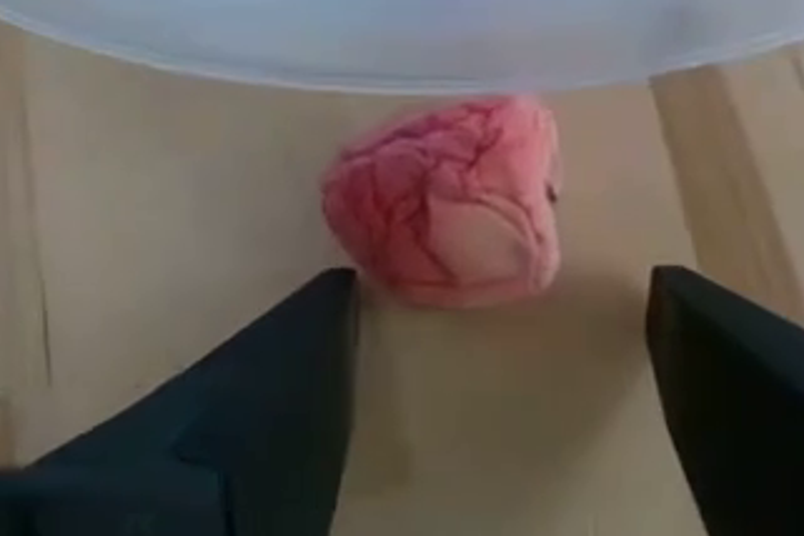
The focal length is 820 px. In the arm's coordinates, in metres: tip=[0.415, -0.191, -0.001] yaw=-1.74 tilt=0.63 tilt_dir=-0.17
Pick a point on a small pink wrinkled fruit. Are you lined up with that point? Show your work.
Small pink wrinkled fruit: at (439, 186)
Going straight down, the gripper lands at: (519, 306)
Gap right in the picture ≈ -0.010 m
Gap up in the picture ≈ 0.013 m
Picture right, in the arm's axes = (cos(yaw), sin(yaw)) = (cos(-1.74), sin(-1.74)) = (-0.168, -0.986)
Picture up, in the arm's axes = (-sin(yaw), cos(yaw)) = (0.986, -0.168)
Move = gap right × picture right + gap up × picture up = -0.010 × (-0.168, -0.986) + 0.013 × (0.986, -0.168) = (0.014, 0.008) m
Target = tip + move = (0.415, -0.191) + (0.014, 0.008) = (0.429, -0.183) m
Length of the move = √(0.014² + 0.008²) = 0.016 m
Lined up (within 0.02 m)? 0.016 < 0.02, so yes
